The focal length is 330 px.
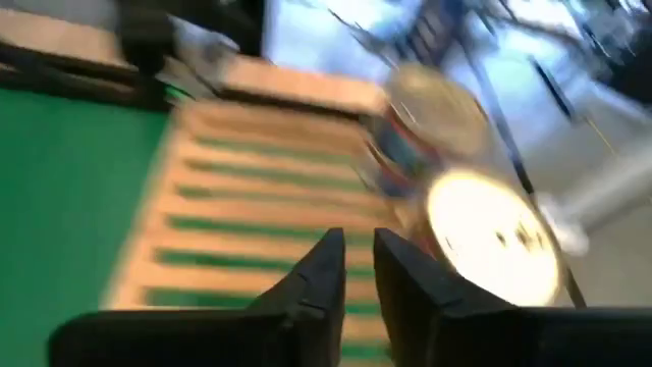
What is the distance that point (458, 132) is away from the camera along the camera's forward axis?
0.243m

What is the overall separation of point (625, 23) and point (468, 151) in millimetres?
3416

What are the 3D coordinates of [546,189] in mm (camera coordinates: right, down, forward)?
(1346, 27, 2026)

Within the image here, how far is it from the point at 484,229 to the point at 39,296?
427 millimetres

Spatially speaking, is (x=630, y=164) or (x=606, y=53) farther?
(x=606, y=53)

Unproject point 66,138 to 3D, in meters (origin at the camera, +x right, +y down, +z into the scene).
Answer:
(-0.364, -0.065, 0.451)

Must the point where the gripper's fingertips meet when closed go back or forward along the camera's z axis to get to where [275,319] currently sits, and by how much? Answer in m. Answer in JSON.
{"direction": "back", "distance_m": 0.074}

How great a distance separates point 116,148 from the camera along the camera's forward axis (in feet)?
1.511

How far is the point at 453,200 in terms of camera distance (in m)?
0.209

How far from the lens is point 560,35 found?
281.6cm

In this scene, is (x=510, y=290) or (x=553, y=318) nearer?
(x=553, y=318)

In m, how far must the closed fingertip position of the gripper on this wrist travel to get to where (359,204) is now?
0.183

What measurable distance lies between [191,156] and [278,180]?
7.8 cm

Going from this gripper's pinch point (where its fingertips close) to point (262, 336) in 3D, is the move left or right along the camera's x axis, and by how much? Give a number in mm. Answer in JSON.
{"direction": "left", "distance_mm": 18}

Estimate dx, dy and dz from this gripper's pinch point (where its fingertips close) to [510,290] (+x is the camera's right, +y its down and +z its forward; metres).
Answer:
(0.089, 0.039, 0.071)

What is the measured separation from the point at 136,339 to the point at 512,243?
21.2 cm

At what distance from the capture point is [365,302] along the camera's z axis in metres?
0.242

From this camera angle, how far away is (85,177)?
423 millimetres

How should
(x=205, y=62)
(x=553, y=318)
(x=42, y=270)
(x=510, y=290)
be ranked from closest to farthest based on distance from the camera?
(x=553, y=318) < (x=510, y=290) < (x=42, y=270) < (x=205, y=62)

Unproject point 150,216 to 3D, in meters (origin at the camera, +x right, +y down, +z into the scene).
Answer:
(-0.133, 0.024, 0.242)

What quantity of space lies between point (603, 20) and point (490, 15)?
0.845 metres

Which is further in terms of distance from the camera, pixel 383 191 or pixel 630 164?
pixel 630 164

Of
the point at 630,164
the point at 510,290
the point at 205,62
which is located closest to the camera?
the point at 510,290

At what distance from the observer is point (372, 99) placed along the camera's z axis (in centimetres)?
65.7

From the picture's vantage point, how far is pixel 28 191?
39.5 centimetres

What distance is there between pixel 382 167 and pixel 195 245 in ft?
0.507

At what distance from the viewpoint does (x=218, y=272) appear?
22.9 cm
